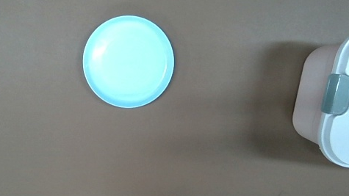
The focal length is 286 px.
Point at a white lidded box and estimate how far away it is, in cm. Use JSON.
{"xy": [342, 108], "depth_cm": 45.9}
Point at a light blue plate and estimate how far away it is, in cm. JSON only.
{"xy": [129, 62], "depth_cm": 59.5}
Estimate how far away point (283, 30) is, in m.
0.592
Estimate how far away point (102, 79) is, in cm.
60.0
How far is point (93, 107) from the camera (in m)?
0.617
